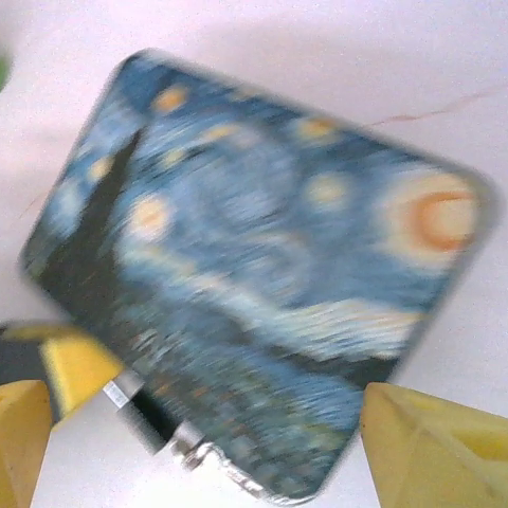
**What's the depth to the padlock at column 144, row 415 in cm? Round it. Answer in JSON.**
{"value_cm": 21}

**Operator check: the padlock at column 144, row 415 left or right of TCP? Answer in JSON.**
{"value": "left"}

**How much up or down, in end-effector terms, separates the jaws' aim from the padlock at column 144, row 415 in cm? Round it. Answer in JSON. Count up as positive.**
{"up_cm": -9}

